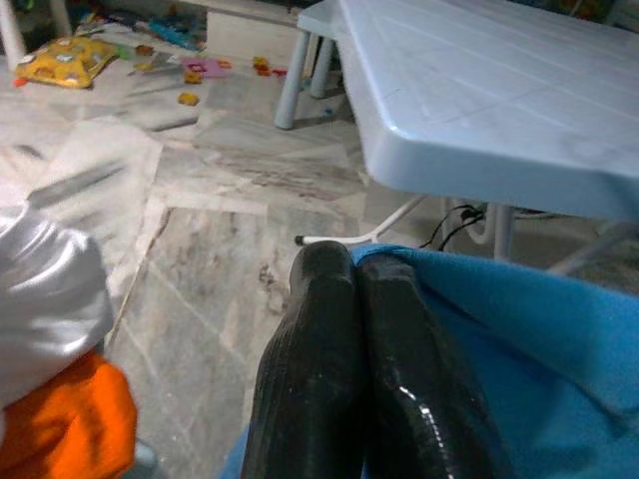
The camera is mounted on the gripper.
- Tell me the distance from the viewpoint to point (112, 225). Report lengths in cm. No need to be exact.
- ~114 cm
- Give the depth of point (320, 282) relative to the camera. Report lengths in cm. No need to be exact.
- ~8 cm
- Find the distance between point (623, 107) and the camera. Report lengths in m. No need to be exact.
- ~0.42 m
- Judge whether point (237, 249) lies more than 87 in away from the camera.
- no
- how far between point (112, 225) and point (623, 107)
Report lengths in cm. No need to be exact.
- ~115 cm
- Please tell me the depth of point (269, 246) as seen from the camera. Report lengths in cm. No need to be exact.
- ~121 cm
